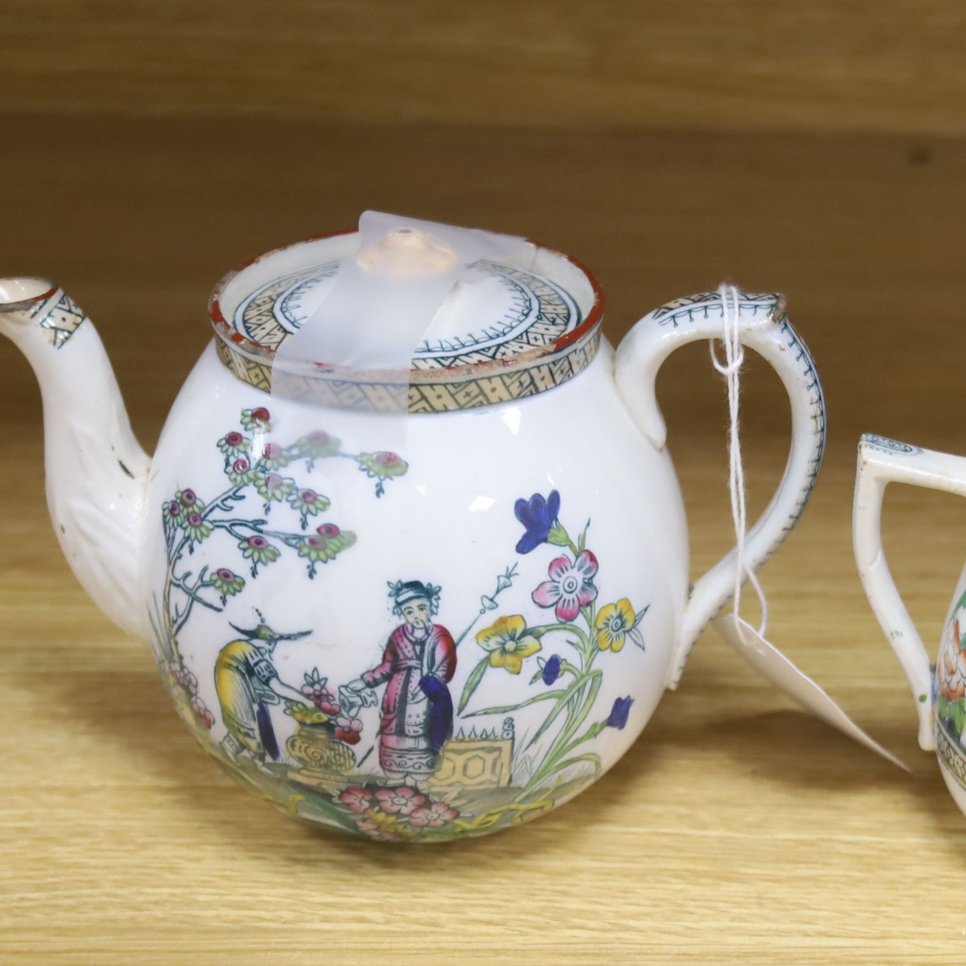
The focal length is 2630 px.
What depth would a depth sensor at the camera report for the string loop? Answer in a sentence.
The camera sees the string loop at a depth of 0.686 m.
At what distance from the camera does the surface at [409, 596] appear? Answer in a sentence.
From the viewpoint of this photo, the surface at [409, 596] is 0.631 m away.
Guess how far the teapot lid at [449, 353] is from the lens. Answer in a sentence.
From where the picture was taken, the teapot lid at [449, 353] is about 0.634 m away.
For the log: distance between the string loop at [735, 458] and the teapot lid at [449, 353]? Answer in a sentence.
The estimated distance from the teapot lid at [449, 353] to the string loop at [735, 458] is 0.090 m.
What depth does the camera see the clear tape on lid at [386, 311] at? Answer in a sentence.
The camera sees the clear tape on lid at [386, 311] at a depth of 0.643 m.
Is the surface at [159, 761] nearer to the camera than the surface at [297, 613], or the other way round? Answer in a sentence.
Between the surface at [297, 613] and the surface at [159, 761], the one closer to the camera is the surface at [297, 613].
